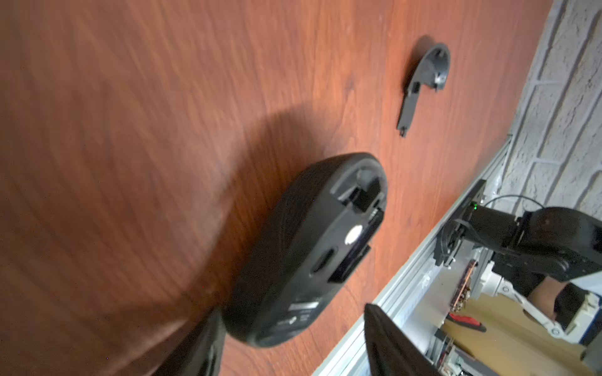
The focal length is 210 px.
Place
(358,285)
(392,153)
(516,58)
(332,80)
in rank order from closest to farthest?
1. (332,80)
2. (392,153)
3. (358,285)
4. (516,58)

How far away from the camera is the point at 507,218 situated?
0.337 m

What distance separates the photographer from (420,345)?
0.524 meters

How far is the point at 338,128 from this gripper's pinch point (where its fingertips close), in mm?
86

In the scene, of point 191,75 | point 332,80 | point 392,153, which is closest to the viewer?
point 191,75

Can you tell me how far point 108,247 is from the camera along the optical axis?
63 mm

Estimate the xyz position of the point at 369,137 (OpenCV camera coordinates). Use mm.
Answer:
(46, -31, 133)

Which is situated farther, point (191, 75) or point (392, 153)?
point (392, 153)

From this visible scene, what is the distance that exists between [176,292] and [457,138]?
0.985ft

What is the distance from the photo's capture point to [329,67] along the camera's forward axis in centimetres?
9.6

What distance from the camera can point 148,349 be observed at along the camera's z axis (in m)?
0.080

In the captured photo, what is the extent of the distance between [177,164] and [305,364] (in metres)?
0.175

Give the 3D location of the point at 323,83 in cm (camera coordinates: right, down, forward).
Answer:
(1.2, -4.6, 9.7)

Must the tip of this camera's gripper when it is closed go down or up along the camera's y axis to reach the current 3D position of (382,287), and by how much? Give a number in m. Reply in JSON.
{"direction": "down", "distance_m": 0.049}

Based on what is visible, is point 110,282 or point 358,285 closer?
point 110,282

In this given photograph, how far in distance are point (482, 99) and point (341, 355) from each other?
0.326 metres

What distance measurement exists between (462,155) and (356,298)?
0.742 feet

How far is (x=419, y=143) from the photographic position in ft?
0.598

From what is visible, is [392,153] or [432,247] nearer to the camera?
[392,153]

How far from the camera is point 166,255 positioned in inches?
2.92

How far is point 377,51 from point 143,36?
4.22 inches

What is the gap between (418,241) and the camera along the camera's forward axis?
0.263m

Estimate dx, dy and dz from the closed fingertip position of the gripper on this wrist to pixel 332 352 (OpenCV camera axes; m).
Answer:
(0.033, 0.089, 0.099)

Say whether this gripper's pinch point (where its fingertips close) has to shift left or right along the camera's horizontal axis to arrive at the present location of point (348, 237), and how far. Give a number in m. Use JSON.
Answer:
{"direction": "right", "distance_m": 0.021}

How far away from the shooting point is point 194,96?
2.58 inches

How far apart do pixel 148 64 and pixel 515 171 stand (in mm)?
800

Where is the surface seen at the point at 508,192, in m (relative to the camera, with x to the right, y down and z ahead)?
(0.595, 0.005, 0.592)
